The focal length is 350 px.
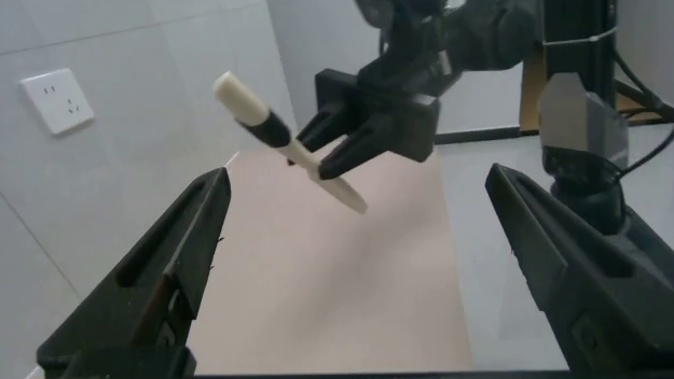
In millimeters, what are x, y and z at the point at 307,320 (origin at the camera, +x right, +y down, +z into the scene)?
(-43, 191, 512)

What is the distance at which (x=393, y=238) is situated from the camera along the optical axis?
64.1 centimetres

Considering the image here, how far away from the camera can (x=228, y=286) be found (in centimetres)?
61.0

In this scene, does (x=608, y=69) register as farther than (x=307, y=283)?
No

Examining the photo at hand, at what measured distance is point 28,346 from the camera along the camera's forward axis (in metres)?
0.49

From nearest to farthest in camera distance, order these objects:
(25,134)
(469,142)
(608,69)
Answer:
1. (608,69)
2. (25,134)
3. (469,142)

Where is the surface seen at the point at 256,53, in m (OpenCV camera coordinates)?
(-0.305, -0.514, 1.330)

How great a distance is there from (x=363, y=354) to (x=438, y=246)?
0.25 meters

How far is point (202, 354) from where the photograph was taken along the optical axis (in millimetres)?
480

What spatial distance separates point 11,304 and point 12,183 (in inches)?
6.60

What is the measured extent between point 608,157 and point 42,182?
786 mm

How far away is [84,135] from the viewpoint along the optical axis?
0.62m

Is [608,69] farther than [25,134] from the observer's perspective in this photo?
No

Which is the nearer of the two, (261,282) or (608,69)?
(608,69)

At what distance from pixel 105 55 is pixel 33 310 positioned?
18.03 inches

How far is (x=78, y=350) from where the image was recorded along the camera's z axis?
6.3 cm

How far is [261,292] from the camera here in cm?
58.5

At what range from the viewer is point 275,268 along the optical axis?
63.5 cm

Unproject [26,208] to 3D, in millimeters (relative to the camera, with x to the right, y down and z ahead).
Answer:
(-454, 28, 507)

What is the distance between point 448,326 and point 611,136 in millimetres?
304

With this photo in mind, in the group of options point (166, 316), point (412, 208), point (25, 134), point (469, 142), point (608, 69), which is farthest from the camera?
point (469, 142)

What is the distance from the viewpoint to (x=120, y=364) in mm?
61

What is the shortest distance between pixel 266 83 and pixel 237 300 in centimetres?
106.3
